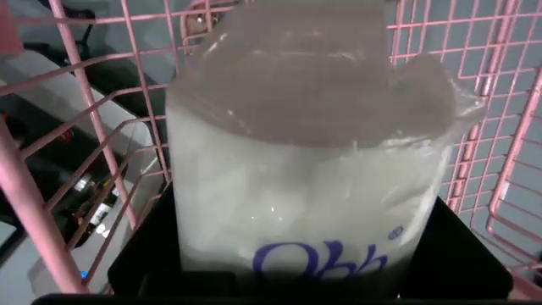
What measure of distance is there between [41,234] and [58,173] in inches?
24.45

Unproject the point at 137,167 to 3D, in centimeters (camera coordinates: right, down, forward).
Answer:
(-29.3, 3.2, 61.2)

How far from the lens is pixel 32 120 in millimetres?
557

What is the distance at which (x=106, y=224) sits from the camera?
668mm

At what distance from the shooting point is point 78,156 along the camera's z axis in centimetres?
59.0

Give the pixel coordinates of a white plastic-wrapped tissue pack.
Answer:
[313,169]

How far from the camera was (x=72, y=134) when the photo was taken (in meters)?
0.57

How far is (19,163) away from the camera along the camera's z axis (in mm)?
103

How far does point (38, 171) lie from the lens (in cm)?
59.9

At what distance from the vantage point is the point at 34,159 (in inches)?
23.23

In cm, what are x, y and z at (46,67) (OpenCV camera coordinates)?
(-41.9, -16.2, 51.2)

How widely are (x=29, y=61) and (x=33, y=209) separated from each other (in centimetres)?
56.2

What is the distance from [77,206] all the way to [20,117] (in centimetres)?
24.0

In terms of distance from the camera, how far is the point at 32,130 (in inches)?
22.33

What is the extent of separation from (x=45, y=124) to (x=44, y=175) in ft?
0.41
